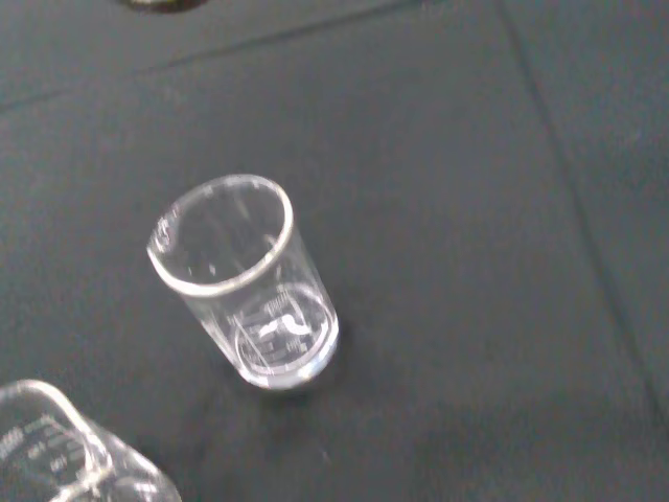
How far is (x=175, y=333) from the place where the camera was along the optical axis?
1.270 ft

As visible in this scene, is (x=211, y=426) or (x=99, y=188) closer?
(x=211, y=426)

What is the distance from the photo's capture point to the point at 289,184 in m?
0.439

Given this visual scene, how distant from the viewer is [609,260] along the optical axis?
0.345 metres

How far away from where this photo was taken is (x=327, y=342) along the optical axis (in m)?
0.342

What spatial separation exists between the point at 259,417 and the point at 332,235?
123 millimetres

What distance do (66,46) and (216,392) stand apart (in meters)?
0.440

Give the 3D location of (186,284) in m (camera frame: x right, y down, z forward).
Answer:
(-0.067, 0.015, 0.285)

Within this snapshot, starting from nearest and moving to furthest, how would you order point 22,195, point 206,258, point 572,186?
1. point 206,258
2. point 572,186
3. point 22,195

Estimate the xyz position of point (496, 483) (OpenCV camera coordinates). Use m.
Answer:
(0.071, 0.105, 0.290)

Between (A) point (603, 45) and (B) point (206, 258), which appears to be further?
(A) point (603, 45)

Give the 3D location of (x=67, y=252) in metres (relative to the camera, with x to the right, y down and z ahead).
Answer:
(-0.190, 0.000, 0.453)

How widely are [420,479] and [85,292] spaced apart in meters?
0.255

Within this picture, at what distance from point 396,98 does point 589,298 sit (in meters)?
0.208

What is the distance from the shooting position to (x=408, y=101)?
0.461 meters

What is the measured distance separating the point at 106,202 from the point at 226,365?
0.185 m

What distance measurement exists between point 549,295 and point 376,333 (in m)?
0.094

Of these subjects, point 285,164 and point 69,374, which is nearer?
point 69,374

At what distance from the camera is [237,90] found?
51.9 cm

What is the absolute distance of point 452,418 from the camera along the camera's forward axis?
1.029ft

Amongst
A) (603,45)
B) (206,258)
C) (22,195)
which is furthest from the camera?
(22,195)

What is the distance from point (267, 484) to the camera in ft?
1.035

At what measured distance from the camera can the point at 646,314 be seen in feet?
1.058
